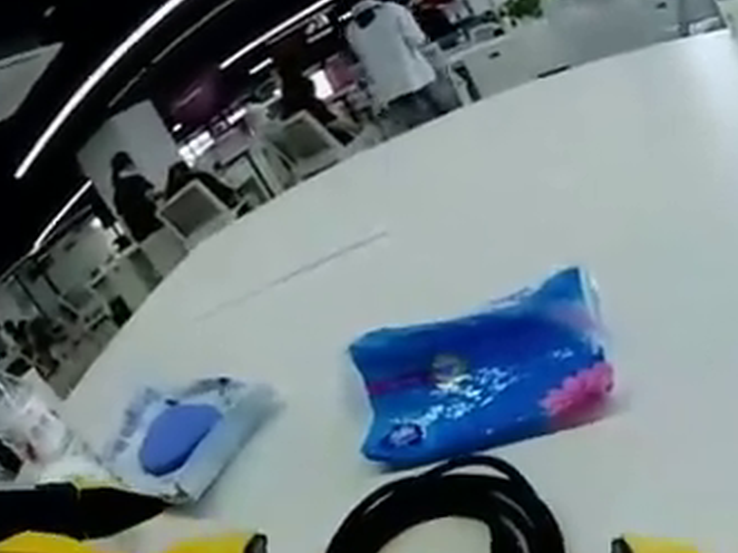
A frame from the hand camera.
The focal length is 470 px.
**If the box drawn around the pale blue pack at pixel column 183, row 431 is expanded until it covers the bright blue pack at pixel column 487, row 366 too, which vertical edge of the box stays where it was, the right or left one?**
Left.

**After spinning the image a full circle, would the pale blue pack at pixel column 183, row 431 lie left or right of centre?**
Left.

